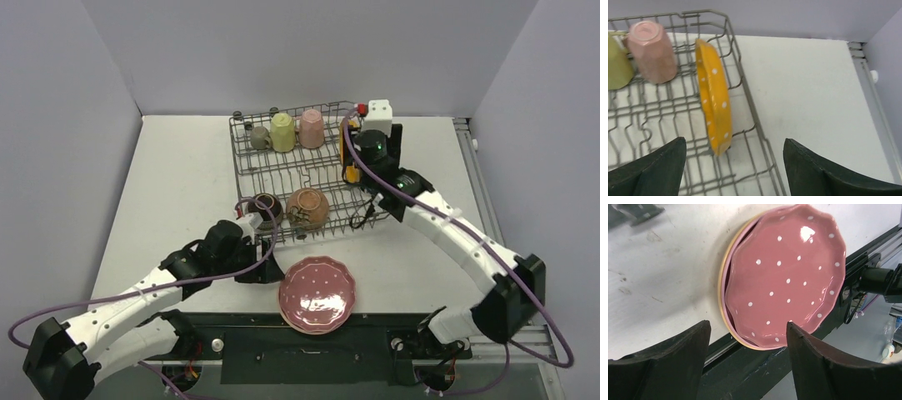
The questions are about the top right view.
- How far ahead of the fingertips, in the direction they point, is the orange white-dotted plate at 714,104?
[A] 105 mm [B] 74 mm
- [A]
- To center the gripper on the orange white-dotted plate at 714,104, go left or right?
[A] right [B] left
- [B]
